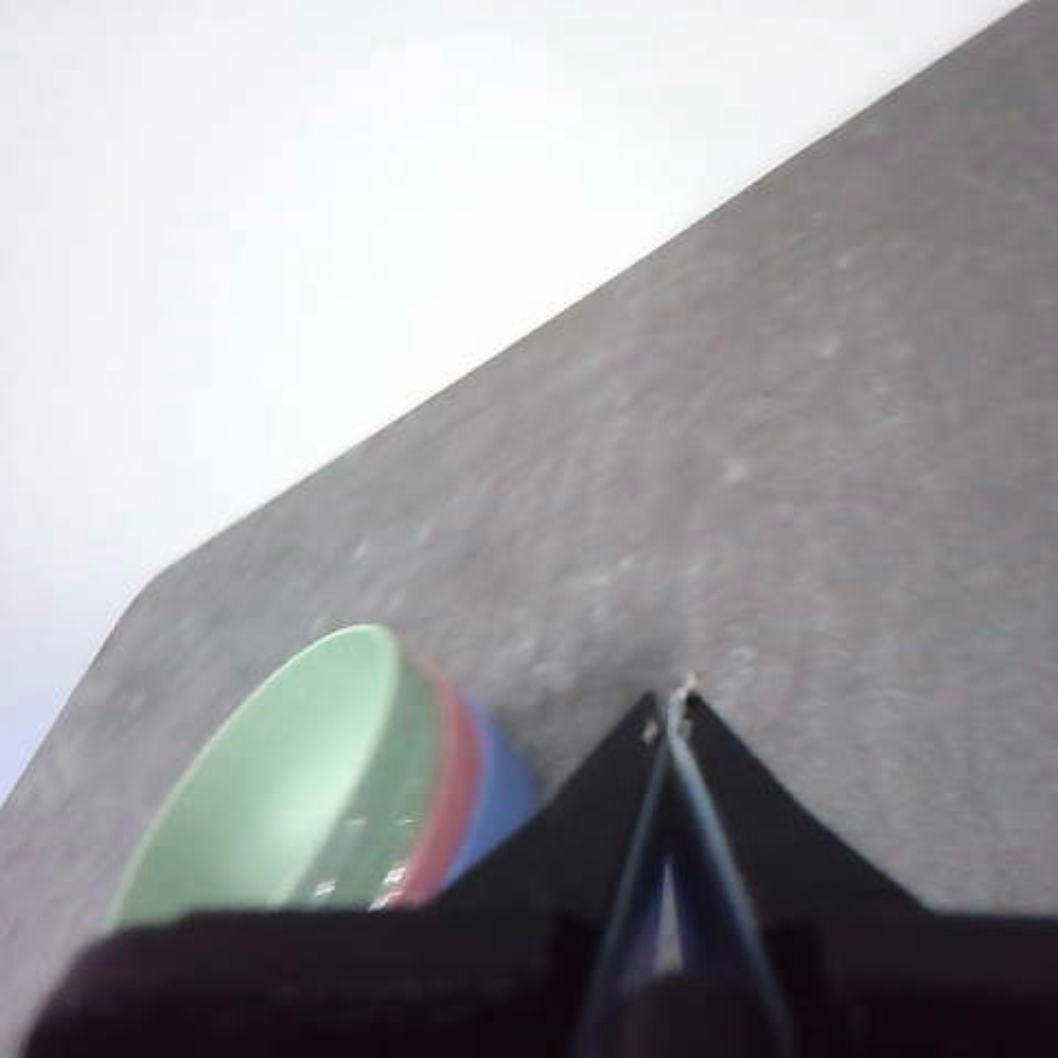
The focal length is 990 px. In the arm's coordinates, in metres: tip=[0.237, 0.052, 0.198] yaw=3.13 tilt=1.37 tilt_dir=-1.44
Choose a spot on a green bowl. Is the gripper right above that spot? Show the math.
Green bowl: pixel (281, 796)
Where the gripper would land: below the picture
Offset right in the picture ≈ -0.275 m
Offset up in the picture ≈ 0.188 m
Picture right, in the arm's axes = (cos(yaw), sin(yaw)) = (cos(3.13), sin(3.13)) = (-1.000, 0.012)
Picture up, in the arm's axes = (-sin(yaw), cos(yaw)) = (-0.012, -1.000)
Move = offset right * picture right + offset up * picture up = -0.275 * (-1.000, 0.012) + 0.188 * (-0.012, -1.000) = (0.273, -0.191) m
Target = tip + move = (0.237, 0.052) + (0.273, -0.191) = (0.510, -0.139) m
Distance to move = sqrt(0.273^2 + (-0.191)^2) = 0.333 m
Lined up (within 0.02 m)? 0.333 >= 0.02, so no
